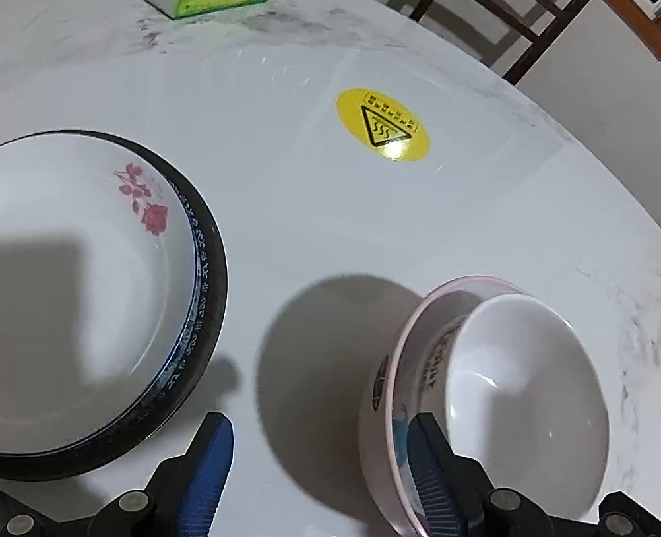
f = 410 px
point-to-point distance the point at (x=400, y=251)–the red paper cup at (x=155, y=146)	not in this picture
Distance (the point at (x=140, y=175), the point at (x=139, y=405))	12 centimetres
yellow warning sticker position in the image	(x=382, y=124)
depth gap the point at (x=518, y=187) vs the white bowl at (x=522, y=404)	23 centimetres
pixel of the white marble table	(x=324, y=68)
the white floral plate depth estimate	18 centimetres
